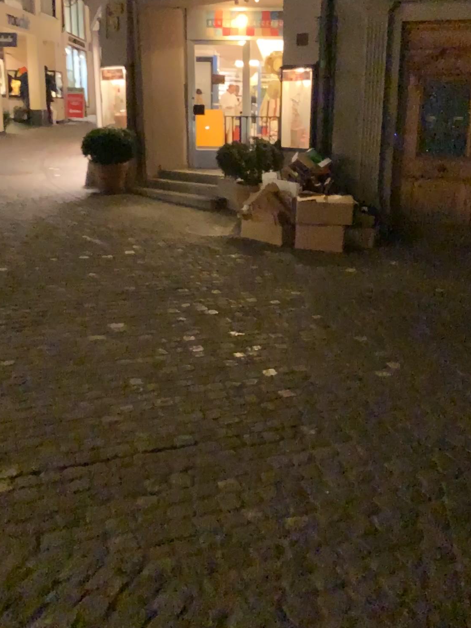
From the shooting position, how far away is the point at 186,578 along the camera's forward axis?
6.92 feet

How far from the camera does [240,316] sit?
15.4 ft

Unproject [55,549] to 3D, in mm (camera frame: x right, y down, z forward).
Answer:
(-574, 752, 2229)

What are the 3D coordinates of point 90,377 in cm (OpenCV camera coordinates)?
(-75, 33, 358)

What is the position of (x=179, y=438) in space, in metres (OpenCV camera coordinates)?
(-0.24, 0.54, 2.98)

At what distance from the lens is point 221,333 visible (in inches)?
171

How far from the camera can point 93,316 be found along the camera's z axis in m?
4.56

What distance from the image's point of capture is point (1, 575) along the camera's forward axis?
2.12 m

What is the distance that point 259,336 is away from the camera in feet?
14.1

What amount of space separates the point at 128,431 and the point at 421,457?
4.13 ft

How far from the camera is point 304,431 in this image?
10.1ft

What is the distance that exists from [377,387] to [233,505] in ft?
4.46

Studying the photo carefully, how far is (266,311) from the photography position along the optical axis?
485 cm

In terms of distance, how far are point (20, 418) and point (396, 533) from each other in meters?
1.73

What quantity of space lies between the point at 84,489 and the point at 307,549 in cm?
86

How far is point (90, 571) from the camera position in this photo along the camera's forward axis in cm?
213
